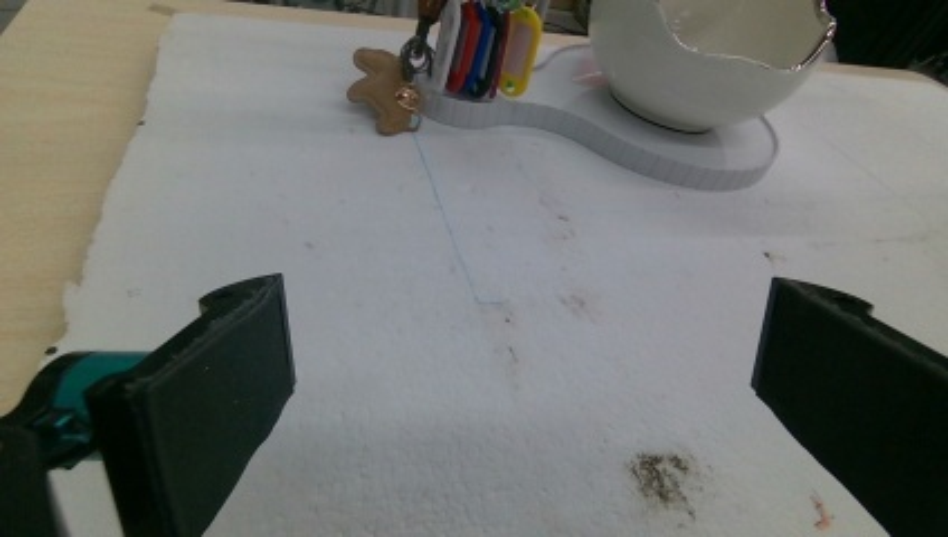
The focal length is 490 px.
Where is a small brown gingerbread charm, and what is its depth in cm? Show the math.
Position in the image: (381, 90)
Edges: (349, 91), (416, 91)
Size in pixels = 416 − 349 = 67 px
True size ≈ 3.8 cm
Distance from the camera = focal length × true size / size in pixels = 490 × 3.8 / 67 = 27.8 cm
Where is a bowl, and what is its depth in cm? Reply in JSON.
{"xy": [703, 61], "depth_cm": 25.3}
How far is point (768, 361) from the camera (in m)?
0.088
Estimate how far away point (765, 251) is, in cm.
26.3
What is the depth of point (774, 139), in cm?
33.5
